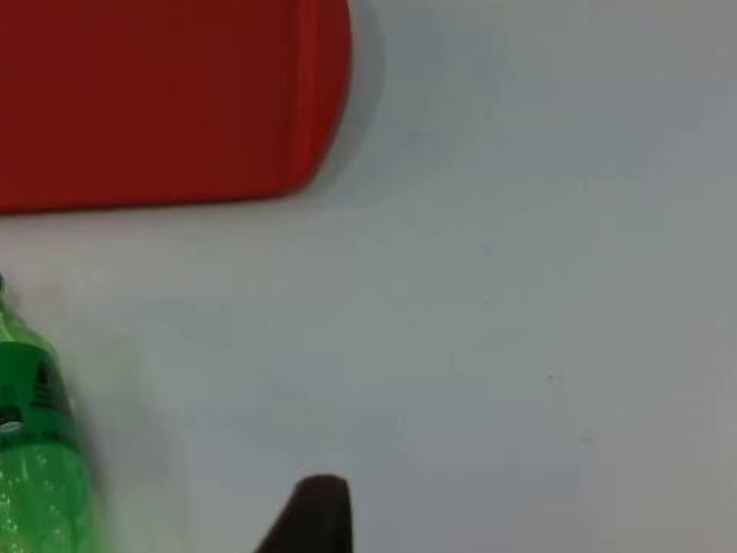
[request] Please tell me the depth of the red tray at (102, 76) as seen from the camera.
[reply] 63.8 cm
[request] Give me the direct distance from point (139, 340) to the red tray at (102, 76).
[reply] 22.8 cm
[request] Guess how far point (76, 223) is from the lens.
[reply] 55.4 cm
[request] From point (76, 527), how far is point (76, 223)?
[reply] 21.7 cm
